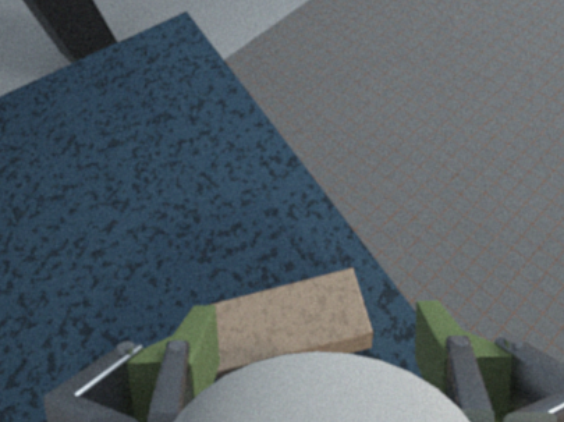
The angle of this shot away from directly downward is 30 deg.
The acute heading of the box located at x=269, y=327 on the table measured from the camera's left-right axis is 12 deg.
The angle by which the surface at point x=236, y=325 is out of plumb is 90 deg.
